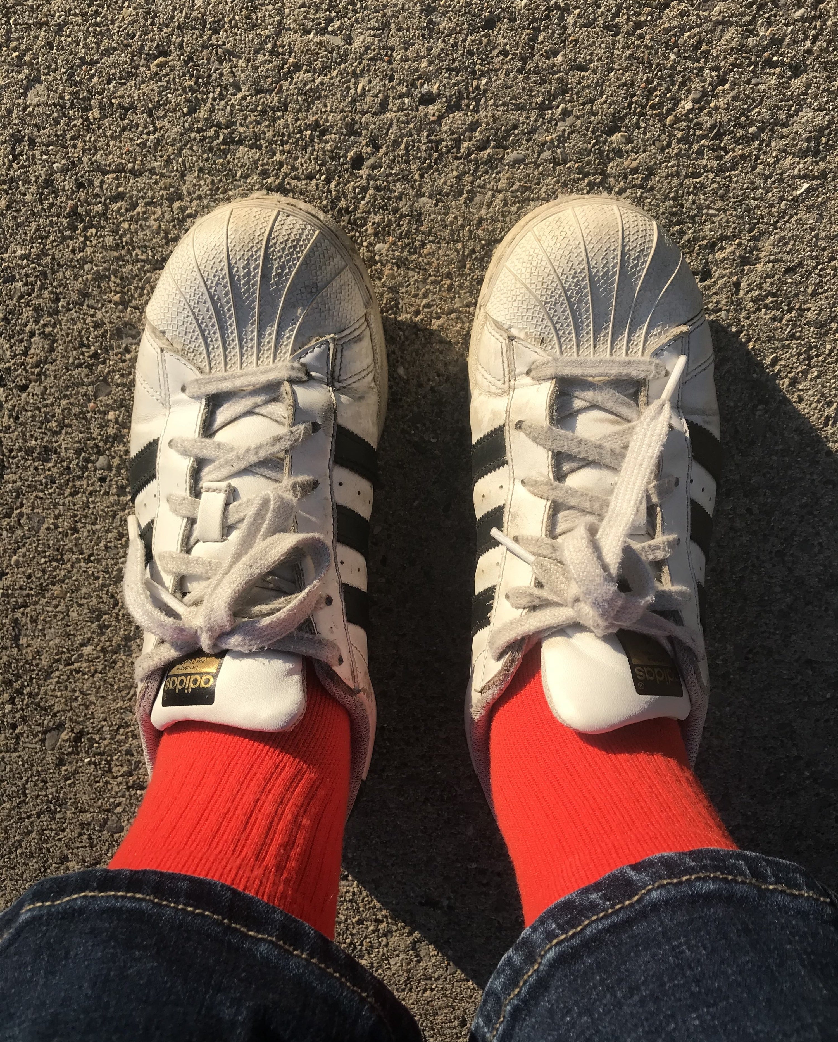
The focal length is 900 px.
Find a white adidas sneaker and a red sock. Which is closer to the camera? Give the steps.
White adidas sneaker: pixel (257, 475), depth ≈ 37.5 cm
Red sock: pixel (588, 795), depth ≈ 32.4 cm
Compare the depths: 32.4 < 37.5
Closer to the camera: red sock
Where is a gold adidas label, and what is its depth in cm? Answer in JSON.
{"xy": [650, 665], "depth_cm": 33.7}
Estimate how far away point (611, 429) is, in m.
0.376
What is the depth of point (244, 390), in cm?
38.0
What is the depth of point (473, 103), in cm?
39.2
